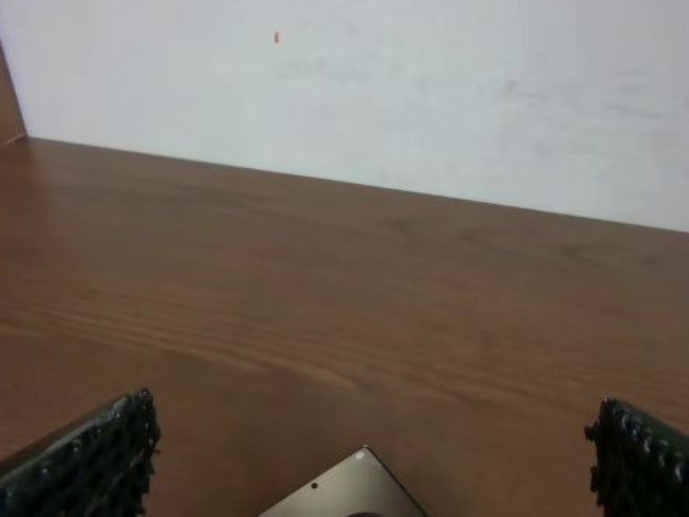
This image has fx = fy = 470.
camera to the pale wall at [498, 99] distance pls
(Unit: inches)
about 21.2 in
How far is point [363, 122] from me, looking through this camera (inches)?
about 23.0 in
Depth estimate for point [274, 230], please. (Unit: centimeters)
about 50.3 cm
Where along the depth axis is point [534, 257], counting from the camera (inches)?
about 19.3 in
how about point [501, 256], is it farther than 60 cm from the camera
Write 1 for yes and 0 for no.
0
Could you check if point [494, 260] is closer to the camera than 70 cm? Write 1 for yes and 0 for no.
1
